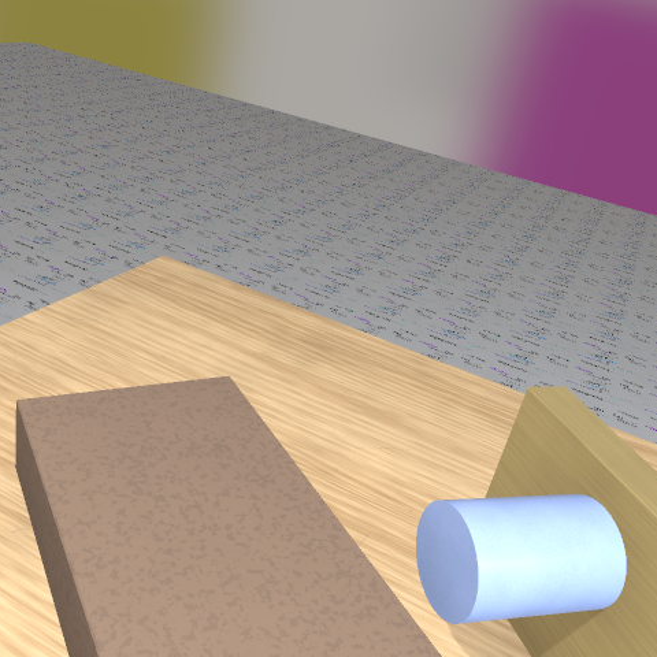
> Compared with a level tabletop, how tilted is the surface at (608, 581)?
73°.
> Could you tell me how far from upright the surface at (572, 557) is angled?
42°.
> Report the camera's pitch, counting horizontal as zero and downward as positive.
26°.
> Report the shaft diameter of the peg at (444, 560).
4.8 cm.
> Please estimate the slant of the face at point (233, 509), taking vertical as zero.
90°.
